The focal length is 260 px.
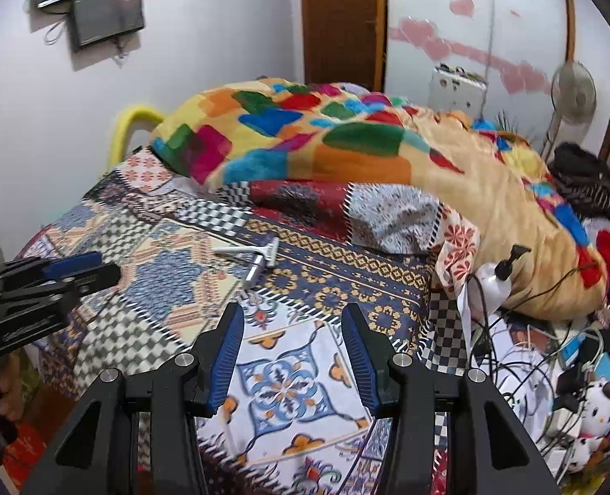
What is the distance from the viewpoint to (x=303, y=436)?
0.681 feet

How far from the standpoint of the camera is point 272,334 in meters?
0.289

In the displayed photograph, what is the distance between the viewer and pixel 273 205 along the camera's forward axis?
49.6 centimetres

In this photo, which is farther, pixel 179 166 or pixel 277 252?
pixel 179 166

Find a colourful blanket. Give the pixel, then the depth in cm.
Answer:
(319, 146), 45.8 cm

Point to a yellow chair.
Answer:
(133, 124)

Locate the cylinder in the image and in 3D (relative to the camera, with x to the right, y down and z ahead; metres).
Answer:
[255, 271], at (-0.064, 0.031, 0.331)

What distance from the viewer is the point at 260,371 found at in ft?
0.845

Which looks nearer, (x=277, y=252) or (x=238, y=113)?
(x=277, y=252)

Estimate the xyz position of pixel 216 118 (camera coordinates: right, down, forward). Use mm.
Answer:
(-244, -366, 637)

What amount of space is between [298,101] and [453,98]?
3.604 feet

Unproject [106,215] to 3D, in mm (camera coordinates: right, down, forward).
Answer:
(-433, -70, 444)

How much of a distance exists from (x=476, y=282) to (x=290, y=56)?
9.075ft

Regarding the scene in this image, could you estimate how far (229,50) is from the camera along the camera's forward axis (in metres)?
1.427

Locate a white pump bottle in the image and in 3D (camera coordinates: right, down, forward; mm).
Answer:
(497, 280), at (282, 47, 299)

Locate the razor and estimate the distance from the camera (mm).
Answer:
(251, 249), 342 mm

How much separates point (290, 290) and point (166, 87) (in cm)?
149.5

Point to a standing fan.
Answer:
(572, 91)

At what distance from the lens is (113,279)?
0.150 metres

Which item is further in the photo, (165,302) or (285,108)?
(285,108)

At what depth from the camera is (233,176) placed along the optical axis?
53.9 cm

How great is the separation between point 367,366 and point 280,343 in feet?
0.724

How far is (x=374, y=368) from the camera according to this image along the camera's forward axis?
0.243 feet
